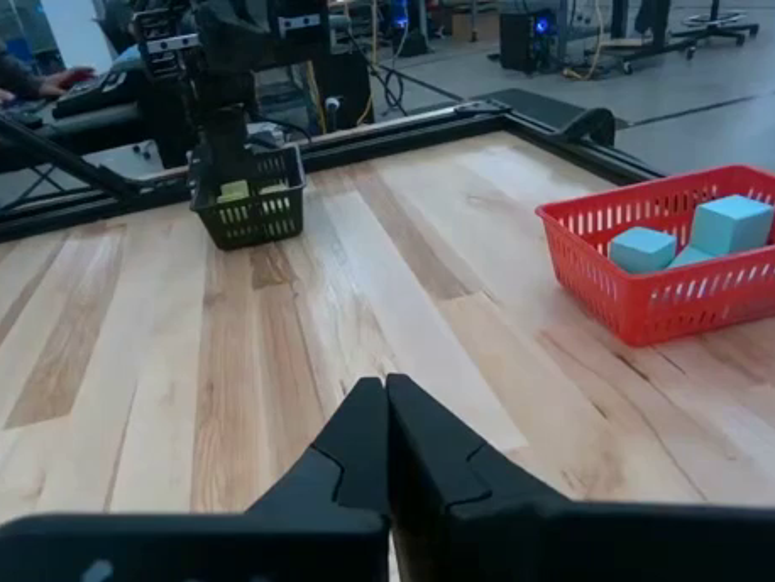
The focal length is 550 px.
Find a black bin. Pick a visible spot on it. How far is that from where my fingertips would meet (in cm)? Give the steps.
Where the fingertips would meet: pixel (377, 403), depth ≈ 10.9 cm
Black bin: pixel (261, 219), depth ≈ 53.2 cm
Forward = object depth − fingertip depth = 53.2 − 10.9 = 42.3 cm
Right of the fingertips ≈ -7.2 cm
Down from the fingertips ≈ -10.7 cm
Straight-line distance = √(forward² + right² + down²) = √(42.3² + (-7.2)² + (-10.7)²) = 44.2 cm
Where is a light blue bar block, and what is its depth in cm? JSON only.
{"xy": [642, 247], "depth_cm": 35.3}
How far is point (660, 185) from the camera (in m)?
0.378
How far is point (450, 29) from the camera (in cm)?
543.0
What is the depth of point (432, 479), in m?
0.065
